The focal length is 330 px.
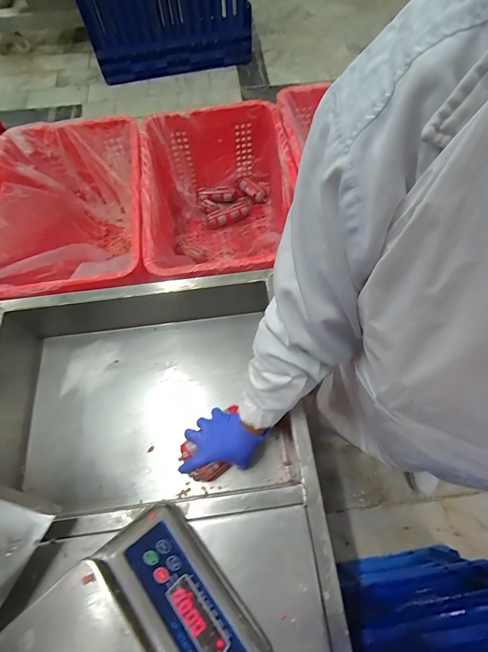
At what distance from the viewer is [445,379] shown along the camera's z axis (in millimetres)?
235

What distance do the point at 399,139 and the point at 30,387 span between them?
2.420 feet

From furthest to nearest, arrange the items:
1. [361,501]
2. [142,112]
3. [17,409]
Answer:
1. [142,112]
2. [361,501]
3. [17,409]

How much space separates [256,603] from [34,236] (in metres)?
0.835

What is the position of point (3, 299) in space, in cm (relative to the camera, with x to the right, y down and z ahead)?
(-45.7, -5.1, 62.7)

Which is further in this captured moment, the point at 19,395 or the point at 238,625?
the point at 19,395

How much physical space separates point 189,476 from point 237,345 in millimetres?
272

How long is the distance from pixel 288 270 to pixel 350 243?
0.329ft

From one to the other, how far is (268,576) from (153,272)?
1.723 ft

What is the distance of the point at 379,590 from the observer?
76.7 centimetres

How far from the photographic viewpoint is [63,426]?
643mm

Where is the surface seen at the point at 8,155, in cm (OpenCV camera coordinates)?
(-58.0, -42.0, 81.3)

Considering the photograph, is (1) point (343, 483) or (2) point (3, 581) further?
(1) point (343, 483)

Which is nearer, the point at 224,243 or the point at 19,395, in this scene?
the point at 19,395

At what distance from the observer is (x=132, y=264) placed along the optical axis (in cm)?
64.8

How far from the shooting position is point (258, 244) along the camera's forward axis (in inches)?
36.25

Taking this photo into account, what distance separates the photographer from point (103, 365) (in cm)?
69.5

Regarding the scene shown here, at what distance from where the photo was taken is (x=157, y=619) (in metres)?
0.354

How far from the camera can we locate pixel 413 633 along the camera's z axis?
0.558 meters

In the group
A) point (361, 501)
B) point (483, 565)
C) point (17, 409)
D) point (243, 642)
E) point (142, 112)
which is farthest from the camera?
point (142, 112)

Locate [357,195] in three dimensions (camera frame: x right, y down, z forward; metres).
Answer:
(0.072, -0.083, 0.209)

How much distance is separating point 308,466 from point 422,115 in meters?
0.459

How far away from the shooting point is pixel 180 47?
1.908 metres
